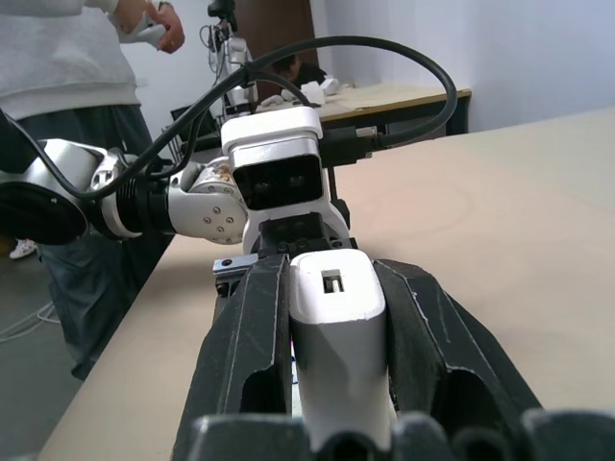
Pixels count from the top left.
### Which one is more in the foreground, the white charger at pixel (336, 317) or the spot at pixel (81, 396)?
white charger at pixel (336, 317)

### What's the depth of the spot at pixel (297, 282) in this frame? Use inches. Digits only.
3.5

### How far is the spot at pixel (487, 299) from where the picture was taken? Use inches. Digits only.
9.4

### What depth would a depth sensor at the camera report for the spot at pixel (112, 29)? Use inches. Digits only.
33.7

